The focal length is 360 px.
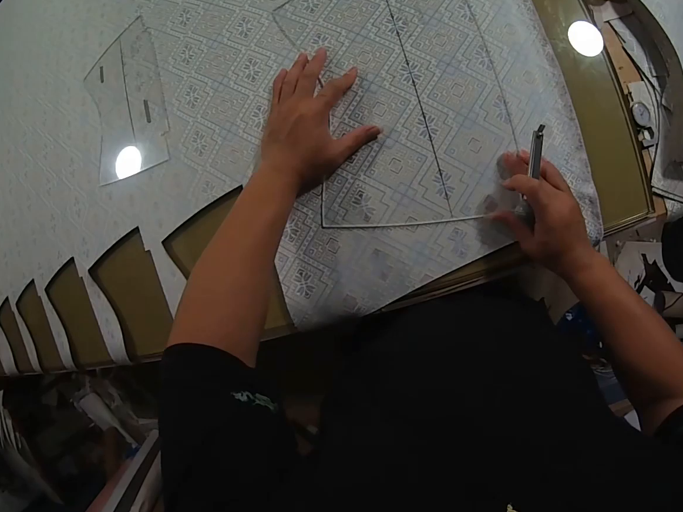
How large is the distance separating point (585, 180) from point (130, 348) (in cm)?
74.3

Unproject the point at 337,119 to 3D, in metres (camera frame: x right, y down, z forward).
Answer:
(-0.008, -0.165, 0.419)

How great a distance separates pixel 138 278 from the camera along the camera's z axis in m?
0.508

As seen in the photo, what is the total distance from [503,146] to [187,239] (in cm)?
44.1

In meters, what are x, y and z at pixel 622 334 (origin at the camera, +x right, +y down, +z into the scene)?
(0.289, 0.092, 0.289)

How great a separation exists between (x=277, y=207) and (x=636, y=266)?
153.9 cm

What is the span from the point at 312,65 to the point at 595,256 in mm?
411

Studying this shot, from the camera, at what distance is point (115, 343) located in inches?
20.93

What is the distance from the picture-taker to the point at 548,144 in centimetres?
38.3

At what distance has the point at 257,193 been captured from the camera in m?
0.371

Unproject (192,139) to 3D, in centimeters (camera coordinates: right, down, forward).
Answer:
(-21.7, -15.8, 46.1)

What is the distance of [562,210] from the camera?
0.334m

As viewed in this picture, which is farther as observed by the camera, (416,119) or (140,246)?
(140,246)

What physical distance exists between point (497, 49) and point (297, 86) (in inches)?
10.19

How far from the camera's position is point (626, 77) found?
0.360m

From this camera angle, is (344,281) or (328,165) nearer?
(328,165)

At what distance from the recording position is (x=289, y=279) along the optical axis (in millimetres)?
458

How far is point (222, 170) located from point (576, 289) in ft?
1.544

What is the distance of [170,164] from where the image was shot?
46.8 centimetres

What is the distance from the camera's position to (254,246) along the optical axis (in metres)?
0.355

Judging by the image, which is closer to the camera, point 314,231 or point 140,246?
point 314,231
